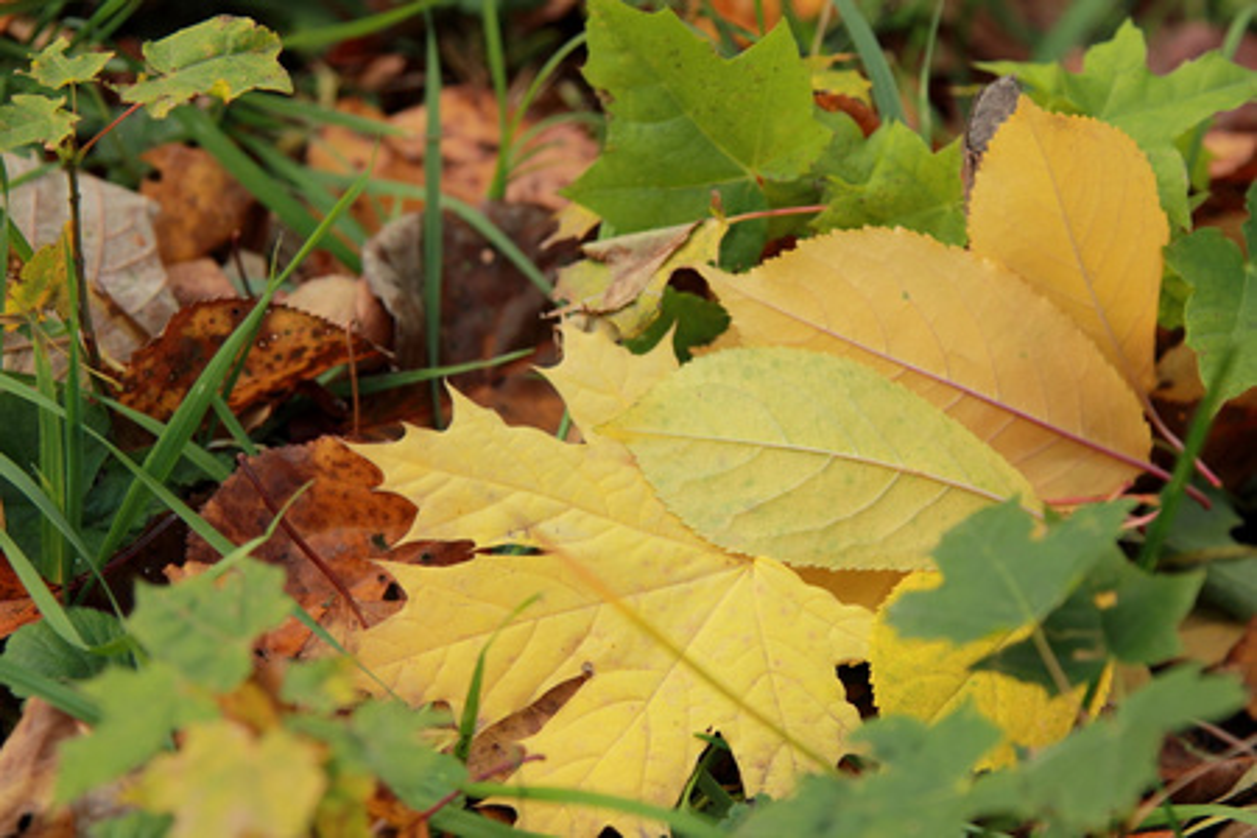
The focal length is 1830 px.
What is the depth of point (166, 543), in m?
0.365
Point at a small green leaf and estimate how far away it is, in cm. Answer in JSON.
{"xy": [1006, 571], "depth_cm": 27.4}
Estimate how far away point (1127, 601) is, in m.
0.281
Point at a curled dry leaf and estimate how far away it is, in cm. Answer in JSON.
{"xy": [325, 532], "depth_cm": 36.8}
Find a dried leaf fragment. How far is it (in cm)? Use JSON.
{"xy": [263, 367], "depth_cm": 38.4}
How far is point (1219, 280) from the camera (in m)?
0.354
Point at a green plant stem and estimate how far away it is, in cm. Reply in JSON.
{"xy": [434, 216], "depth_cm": 43.2}
